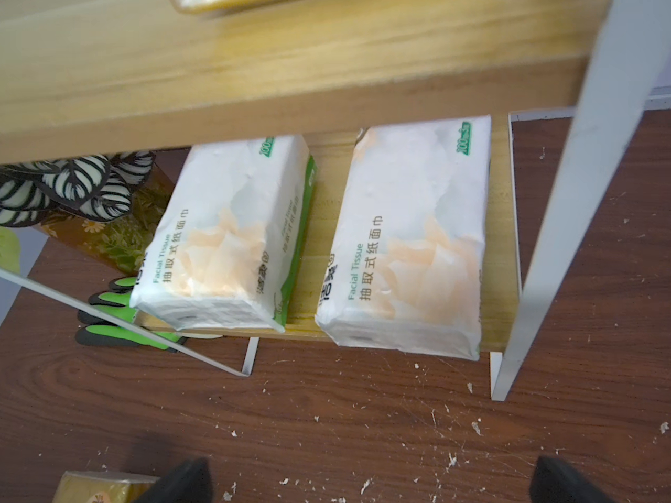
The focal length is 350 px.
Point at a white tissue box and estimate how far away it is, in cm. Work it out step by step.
Pixel: (401, 283)
Endpoints: (336, 231), (484, 238)
Size in pixels = √((484 − 336)² + (238 − 231)²) = 148 px
Actual size ≈ 8.6 cm
Depth = focal length × actual size / size in pixels = 350 × 8.6 / 148 = 20.3 cm
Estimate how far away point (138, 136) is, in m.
0.101
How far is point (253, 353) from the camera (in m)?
0.441
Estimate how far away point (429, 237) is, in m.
0.198
